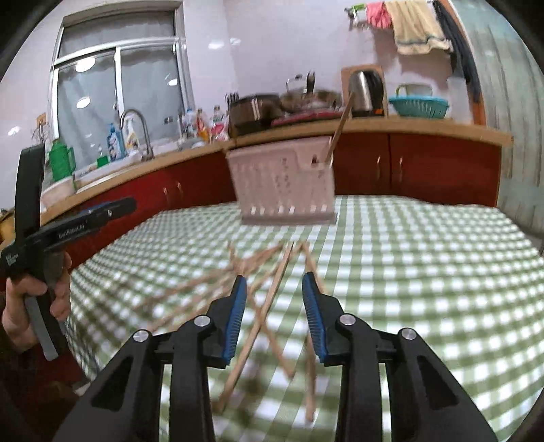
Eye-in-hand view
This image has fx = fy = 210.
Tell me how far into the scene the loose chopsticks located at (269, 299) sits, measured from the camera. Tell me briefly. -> In this image, the depth of the loose chopsticks located at (269, 299) is roughly 0.216 m.
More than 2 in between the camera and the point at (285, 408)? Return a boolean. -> True
